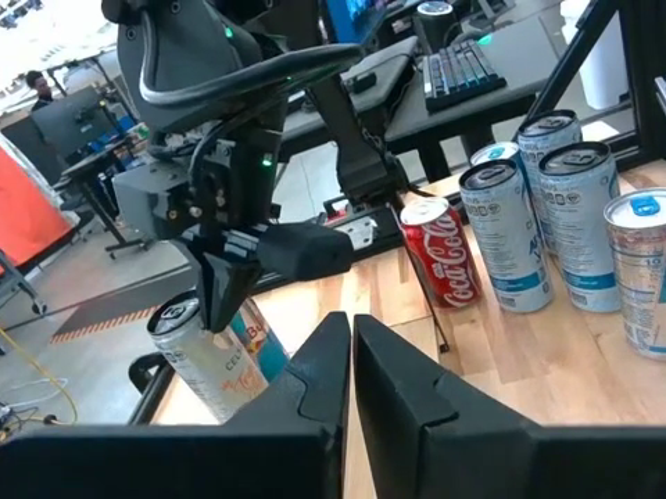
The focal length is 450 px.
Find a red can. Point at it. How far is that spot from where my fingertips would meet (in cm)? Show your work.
Where the fingertips would meet: at (350, 332), depth ≈ 11.0 cm
Red can: at (430, 219), depth ≈ 46.6 cm
Forward = object depth - fingertip depth = 46.6 - 11.0 = 35.6 cm
Right of the fingertips ≈ 11.6 cm
Down from the fingertips ≈ -5.4 cm
Distance = sqrt(forward^2 + right^2 + down^2) = sqrt(35.6^2 + 11.6^2 + (-5.4)^2) = 37.8 cm
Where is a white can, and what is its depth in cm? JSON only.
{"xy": [577, 168], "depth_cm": 36.4}
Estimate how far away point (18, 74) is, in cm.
500.7
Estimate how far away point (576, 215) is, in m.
0.373
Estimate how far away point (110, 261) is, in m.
4.648
